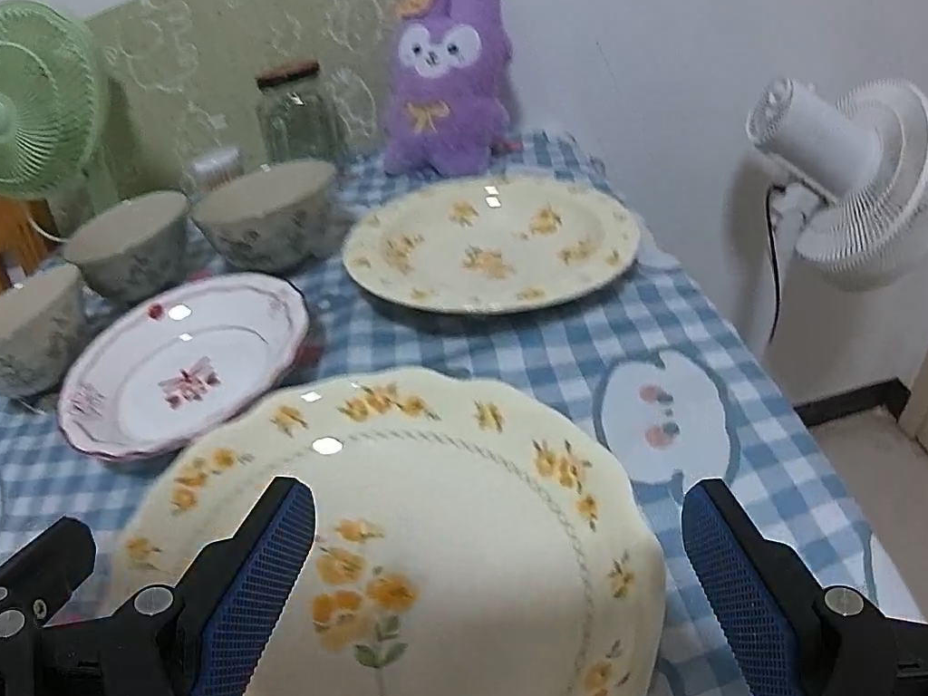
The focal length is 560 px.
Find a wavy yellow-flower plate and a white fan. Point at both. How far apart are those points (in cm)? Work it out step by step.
Wavy yellow-flower plate: at (478, 245), depth ~ 42.3 cm
White fan: at (865, 199), depth ~ 53.6 cm
Offset across the image ~ 45.5 cm
Depth offset = 53.6 - 42.3 = 11.3 cm
Distance = sqrt(offset across the image**2 + depth offset**2) = sqrt(45.5**2 + 11.3**2) = 46.9 cm
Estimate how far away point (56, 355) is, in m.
0.30
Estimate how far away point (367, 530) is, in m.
0.22
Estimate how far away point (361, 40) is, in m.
0.58
